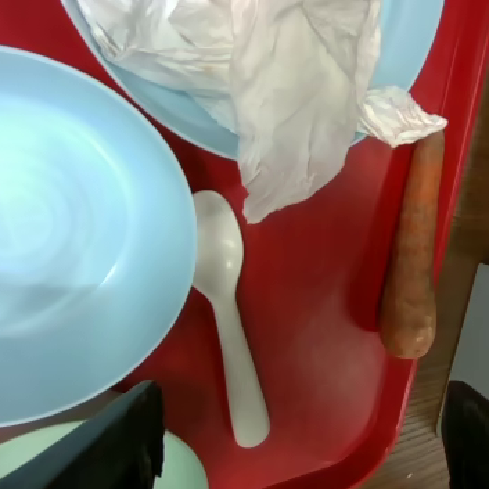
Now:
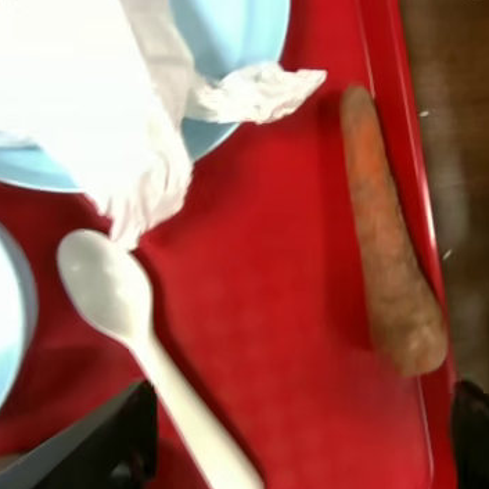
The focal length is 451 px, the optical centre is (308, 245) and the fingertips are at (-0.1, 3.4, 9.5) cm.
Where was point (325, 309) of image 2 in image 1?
[350, 295]
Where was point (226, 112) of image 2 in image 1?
[367, 125]
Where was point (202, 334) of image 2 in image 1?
[263, 304]
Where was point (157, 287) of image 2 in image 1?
[244, 259]
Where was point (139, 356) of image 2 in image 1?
[216, 314]
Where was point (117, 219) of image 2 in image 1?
[254, 193]
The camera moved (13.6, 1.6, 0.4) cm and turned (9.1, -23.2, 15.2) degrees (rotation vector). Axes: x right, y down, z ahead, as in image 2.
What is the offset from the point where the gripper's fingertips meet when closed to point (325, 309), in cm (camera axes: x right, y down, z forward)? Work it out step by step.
In image 1: (350, 295)
Lens distortion: small
Corrected for the turn = (350, 295) rotated by (-9.1, 23.2, -15.2) degrees = (581, 340)
Shift in x = 581 − 325 = 256 px
Pixels from centre = 581 − 308 = 273 px
Depth = (focal length × move right − pixels from centre × move ahead) / shift = (451 × 13.6 − 273 × 0.4) / 256 = (6133.6 − 109.2) / 256 = 6024.4 / 256 = 23.5 cm
Right of the camera = (x − centre x) × depth / focal length = (325 − 308) × 23.5 / 451 = 0.9 cm
Down from the camera = (y − centre y) × depth / focal length = (309 − 245) × 23.5 / 451 = 3.3 cm
From the fingertips = (right, down, depth) − fingertips = (0.9, 3.3, 23.5) − (-0.1, 3.4, 9.5) = (1.0, -0.1, 14.0) cm
If I closed now, would that point be between the fingertips? no
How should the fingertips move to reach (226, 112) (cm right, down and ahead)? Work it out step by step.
In image 1: (367, 125)
Lens distortion: small
Corrected for the turn = (367, 125) rotated by (-9.1, 23.2, -15.2) degrees = (537, 151)
Shift in x = 537 − 226 = 311 px
Pixels from centre = 537 − 308 = 229 px
Depth = (focal length × move right − pixels from centre × move ahead) / shift = (451 × 13.6 − 229 × 0.4) / 311 = (6133.6 − 91.6) / 311 = 6042 / 311 = 19.4 cm
Right of the camera = (x − centre x) × depth / focal length = (226 − 308) × 19.4 / 451 = -3.5 cm
Down from the camera = (y − centre y) × depth / focal length = (112 − 245) × 19.4 / 451 = -5.7 cm
From the fingertips = (right, down, depth) − fingertips = (-3.5, -5.7, 19.4) − (-0.1, 3.4, 9.5) = (-3.4, -9.1, 9.9) cm
If I closed now, would that point be between the fingertips? no
